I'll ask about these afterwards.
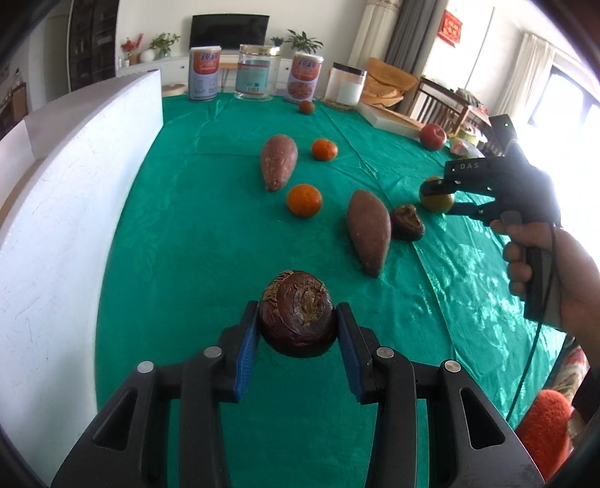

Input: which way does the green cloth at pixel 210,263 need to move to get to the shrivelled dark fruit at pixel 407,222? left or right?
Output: right
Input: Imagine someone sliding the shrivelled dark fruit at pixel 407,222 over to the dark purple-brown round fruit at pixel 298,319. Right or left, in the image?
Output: left
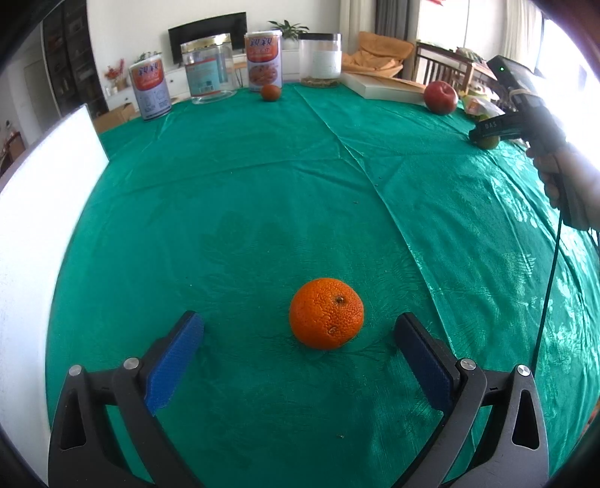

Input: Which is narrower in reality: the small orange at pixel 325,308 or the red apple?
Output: the small orange
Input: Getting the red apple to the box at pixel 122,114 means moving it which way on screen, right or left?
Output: left
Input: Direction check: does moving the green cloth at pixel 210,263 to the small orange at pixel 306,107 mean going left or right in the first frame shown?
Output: right
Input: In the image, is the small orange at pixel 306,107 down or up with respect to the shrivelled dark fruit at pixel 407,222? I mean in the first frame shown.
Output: up
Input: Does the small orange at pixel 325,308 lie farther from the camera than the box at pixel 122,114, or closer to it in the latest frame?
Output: closer
